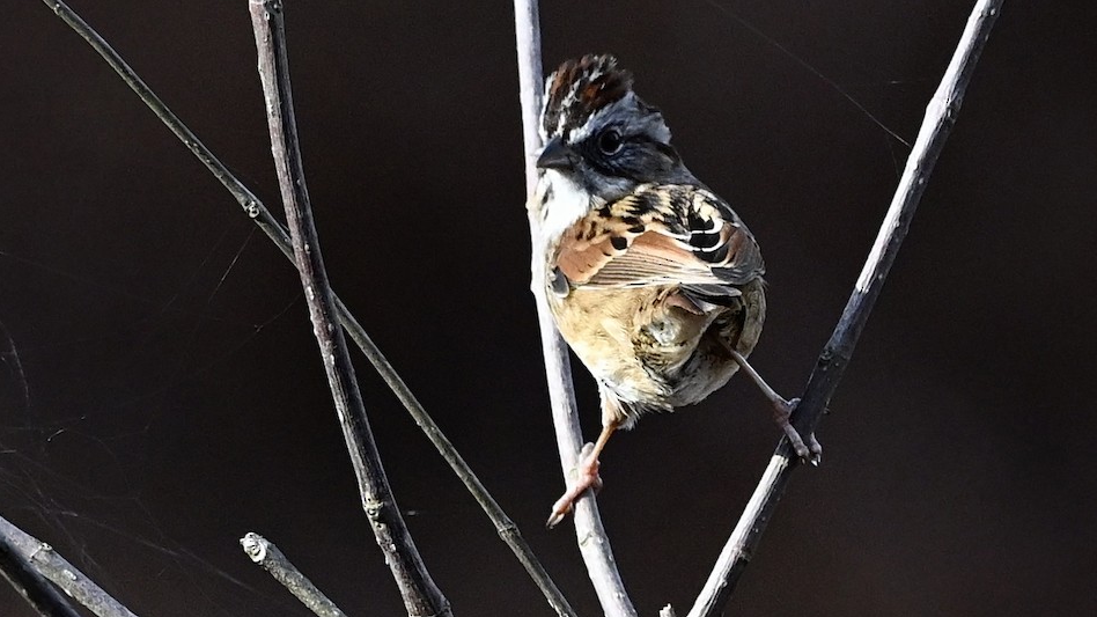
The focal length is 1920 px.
Tell me the distance between the point at [634, 360] and the bird located at [640, 258]. Tell me briefly.

Best guess: 1.1 inches.

Tell me the distance between the point at [148, 374] and the point at [109, 426]. Tell me briefly.

Best guess: 0.9 inches.

The point at [109, 426] vs the bird: is the first one farther from the camera? Answer yes or no.

yes

Would you say the point at [634, 360] or the point at [148, 374] is farther from the camera? Answer in a sentence.

The point at [148, 374] sits farther back.

Along the viewing direction, how far away is the point at [657, 372]? Answer in a sentence.

Its depth is about 20.8 inches.

